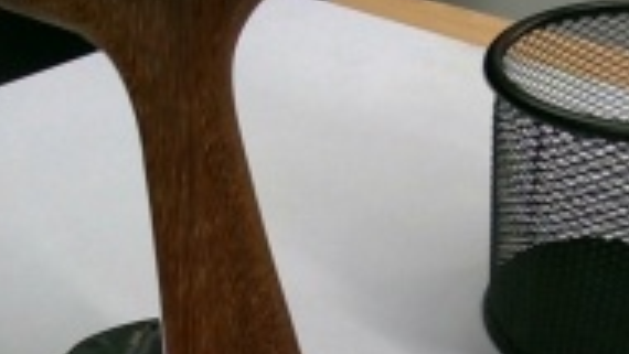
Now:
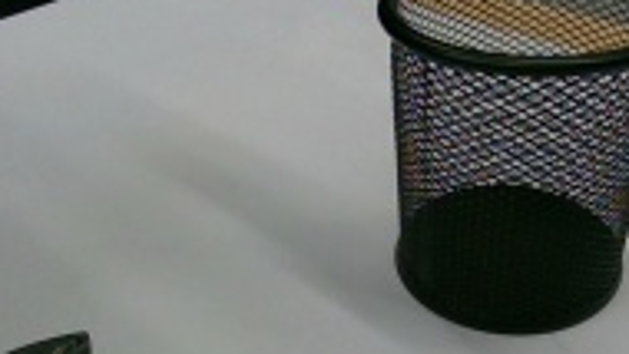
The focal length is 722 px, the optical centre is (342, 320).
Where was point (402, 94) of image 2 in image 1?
[506, 154]
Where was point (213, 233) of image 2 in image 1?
[291, 285]
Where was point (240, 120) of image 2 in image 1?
[309, 167]
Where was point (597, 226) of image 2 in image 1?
out of view
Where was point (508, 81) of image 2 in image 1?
out of view
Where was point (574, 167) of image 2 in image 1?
out of view
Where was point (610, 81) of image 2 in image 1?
out of view
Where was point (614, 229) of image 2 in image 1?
out of view
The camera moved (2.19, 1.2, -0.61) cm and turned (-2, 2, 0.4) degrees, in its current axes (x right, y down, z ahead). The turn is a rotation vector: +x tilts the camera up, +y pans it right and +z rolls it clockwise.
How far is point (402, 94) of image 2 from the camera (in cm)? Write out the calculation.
In image 1: (506, 154)
Lens distortion: small
Without the rotation = (506, 154) rotated by (2, -2, -0.4) degrees = (480, 127)
Parallax in x = 480 - 402 = 78 px
Pixels from centre = 480 - 342 = 138 px
Depth = (focal length * move right - pixels from centre * move ahead) / parallax = (722 * 2.19 - 138 * (-0.61)) / 78 = (1581.18 - (-84.18)) / 78 = 1665.36 / 78 = 21.4 cm
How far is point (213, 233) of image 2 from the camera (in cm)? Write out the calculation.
In image 1: (291, 285)
Lens distortion: small
Without the rotation = (291, 285) rotated by (2, -2, -0.4) degrees = (265, 260)
Parallax in x = 265 - 213 = 52 px
Pixels from centre = 265 - 342 = -77 px
Depth = (focal length * move right - pixels from centre * move ahead) / parallax = (722 * 2.19 - (-77) * (-0.61)) / 52 = (1581.18 - 46.97) / 52 = 1534.21 / 52 = 29.5 cm
